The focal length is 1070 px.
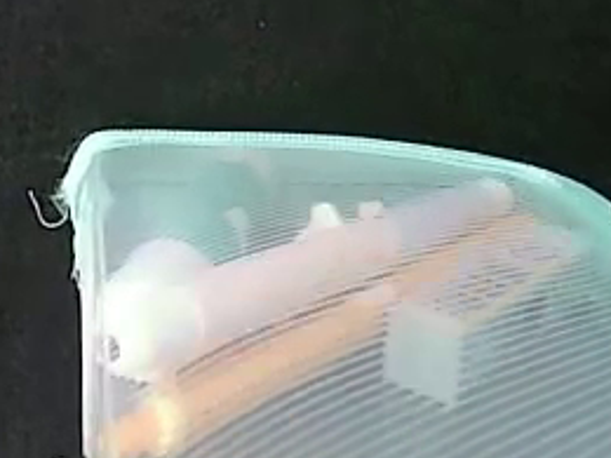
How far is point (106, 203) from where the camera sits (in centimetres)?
22.8

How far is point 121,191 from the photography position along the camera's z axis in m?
0.229

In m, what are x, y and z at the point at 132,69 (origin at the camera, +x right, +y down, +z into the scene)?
(-0.038, -0.035, 0.234)

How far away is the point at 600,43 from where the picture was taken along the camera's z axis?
9.93 inches

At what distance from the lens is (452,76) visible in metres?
0.247

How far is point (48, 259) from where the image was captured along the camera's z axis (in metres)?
0.234

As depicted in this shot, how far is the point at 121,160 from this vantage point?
230 millimetres

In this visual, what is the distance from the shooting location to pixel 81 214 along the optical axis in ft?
0.754

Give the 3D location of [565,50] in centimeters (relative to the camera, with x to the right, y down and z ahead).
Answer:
(5.6, -3.8, 25.1)

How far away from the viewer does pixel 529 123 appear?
0.251 m

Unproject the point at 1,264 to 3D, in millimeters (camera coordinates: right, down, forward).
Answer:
(-68, 7, 233)

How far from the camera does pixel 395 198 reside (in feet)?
0.733
